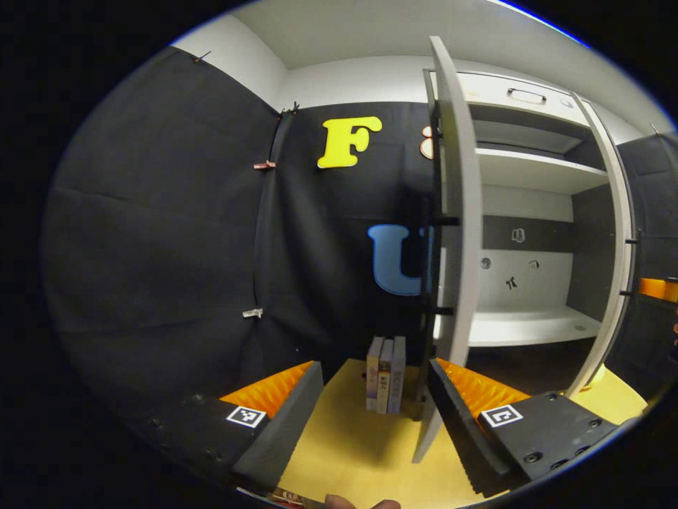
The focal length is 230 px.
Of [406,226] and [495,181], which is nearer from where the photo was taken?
[495,181]

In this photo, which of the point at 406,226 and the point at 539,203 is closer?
the point at 539,203

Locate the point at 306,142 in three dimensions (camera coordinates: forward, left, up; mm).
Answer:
(970, 180, 612)

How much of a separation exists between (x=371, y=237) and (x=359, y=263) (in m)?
0.135

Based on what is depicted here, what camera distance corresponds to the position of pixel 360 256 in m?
0.944

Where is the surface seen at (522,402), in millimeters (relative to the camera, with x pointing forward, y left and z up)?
(52, -75, -74)

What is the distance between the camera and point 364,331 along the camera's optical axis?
0.955 metres

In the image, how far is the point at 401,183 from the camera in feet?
2.896

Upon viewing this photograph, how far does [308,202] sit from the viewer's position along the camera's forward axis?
975 millimetres

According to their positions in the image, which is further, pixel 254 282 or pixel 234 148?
pixel 254 282

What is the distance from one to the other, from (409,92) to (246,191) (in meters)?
0.970

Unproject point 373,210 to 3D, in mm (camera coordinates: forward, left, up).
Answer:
(919, -140, 210)

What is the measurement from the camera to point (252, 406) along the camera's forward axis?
0.081 meters

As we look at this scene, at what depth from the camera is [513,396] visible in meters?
0.064

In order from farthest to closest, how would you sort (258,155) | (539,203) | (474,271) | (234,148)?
(258,155) > (234,148) > (539,203) > (474,271)

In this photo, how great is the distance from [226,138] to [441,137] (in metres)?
0.787

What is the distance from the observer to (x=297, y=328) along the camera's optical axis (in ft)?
3.316

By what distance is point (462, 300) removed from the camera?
6.51 inches

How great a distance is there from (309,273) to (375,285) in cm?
29.4

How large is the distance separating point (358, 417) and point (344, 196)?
938mm

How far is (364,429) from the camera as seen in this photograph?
43.7 cm

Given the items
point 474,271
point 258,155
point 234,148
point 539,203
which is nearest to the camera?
point 474,271

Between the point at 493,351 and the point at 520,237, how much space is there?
1.446 ft
